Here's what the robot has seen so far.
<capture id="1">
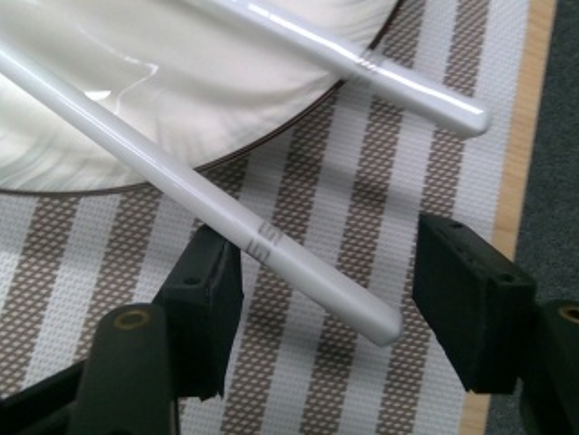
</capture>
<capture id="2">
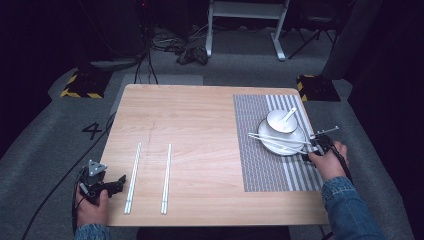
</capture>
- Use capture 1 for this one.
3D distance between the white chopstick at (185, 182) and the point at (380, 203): 7 centimeters
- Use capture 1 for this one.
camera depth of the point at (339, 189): 13 centimeters
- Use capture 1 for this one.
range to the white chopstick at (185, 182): 8 centimeters
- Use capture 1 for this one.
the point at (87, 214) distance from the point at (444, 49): 13 centimeters
